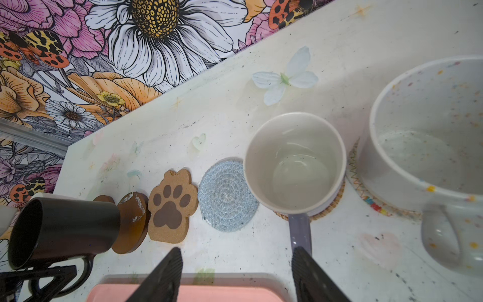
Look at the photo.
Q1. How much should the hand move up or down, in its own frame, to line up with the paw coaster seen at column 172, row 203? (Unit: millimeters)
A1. 115 down

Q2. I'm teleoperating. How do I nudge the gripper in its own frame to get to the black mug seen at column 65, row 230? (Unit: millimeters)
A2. 228 to the left, 91 down and 95 forward

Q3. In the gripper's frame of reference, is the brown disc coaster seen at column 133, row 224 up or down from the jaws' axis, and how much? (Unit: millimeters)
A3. 161 down

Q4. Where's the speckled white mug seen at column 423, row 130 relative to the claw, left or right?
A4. right

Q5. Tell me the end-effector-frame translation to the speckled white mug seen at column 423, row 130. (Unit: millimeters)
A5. 186 to the right, 35 up and 102 forward

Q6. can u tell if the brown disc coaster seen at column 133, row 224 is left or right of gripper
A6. left

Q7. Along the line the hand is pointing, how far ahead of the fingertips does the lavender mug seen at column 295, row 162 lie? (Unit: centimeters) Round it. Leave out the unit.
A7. 14

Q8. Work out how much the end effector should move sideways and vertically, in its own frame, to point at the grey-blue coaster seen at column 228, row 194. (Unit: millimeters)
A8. 16 to the left and 75 down

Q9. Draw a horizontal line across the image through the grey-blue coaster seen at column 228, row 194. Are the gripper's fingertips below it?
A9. yes

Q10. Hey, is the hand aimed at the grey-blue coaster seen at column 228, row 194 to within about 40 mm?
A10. no

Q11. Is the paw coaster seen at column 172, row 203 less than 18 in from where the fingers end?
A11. yes

